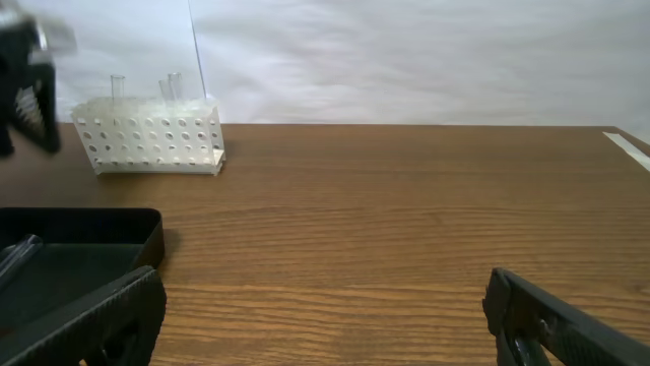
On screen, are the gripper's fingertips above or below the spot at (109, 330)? above
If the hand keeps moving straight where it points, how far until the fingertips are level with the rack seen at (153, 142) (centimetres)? 34.8 centimetres
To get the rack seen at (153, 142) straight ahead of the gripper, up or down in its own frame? down
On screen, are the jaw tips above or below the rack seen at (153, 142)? below
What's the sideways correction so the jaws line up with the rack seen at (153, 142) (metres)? left by 0.238 metres
